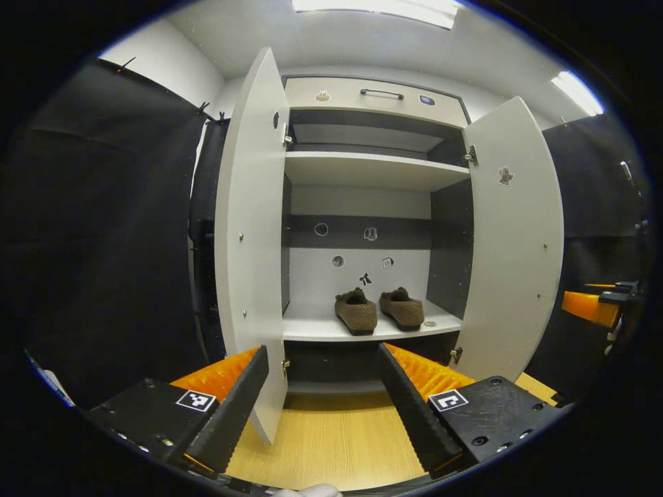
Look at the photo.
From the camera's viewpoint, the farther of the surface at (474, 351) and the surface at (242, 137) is the surface at (474, 351).
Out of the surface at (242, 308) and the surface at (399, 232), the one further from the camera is the surface at (399, 232).
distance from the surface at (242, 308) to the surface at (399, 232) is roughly 0.605 m
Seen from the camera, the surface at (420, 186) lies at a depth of 0.632 m.
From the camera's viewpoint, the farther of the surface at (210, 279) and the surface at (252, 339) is the surface at (210, 279).
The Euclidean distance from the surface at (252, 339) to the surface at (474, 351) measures 0.492 m.
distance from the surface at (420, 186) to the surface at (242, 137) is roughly 0.576 m
